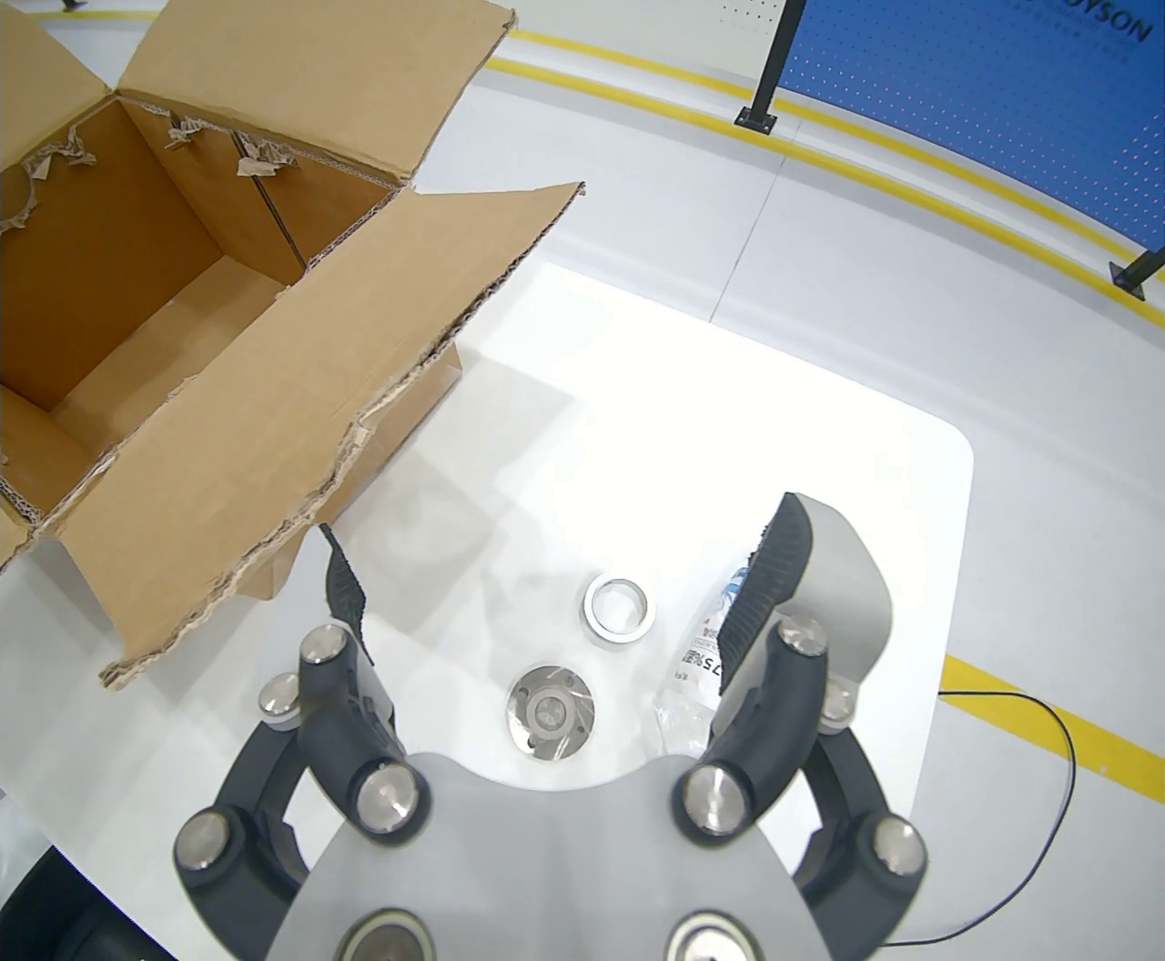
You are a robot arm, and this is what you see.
What gripper opening do I need for the round metal flange at (548, 709)? -> 5.5 cm
Of the box at (237, 301) and the round metal flange at (548, 709), which lies nearer to the camera? -> the round metal flange
